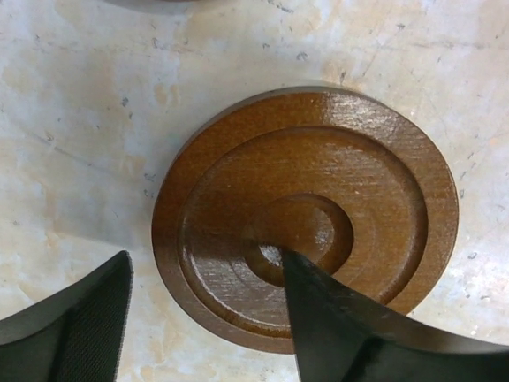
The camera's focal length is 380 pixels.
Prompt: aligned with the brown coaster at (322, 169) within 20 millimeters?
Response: No.

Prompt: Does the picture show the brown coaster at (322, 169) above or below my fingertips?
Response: Above.

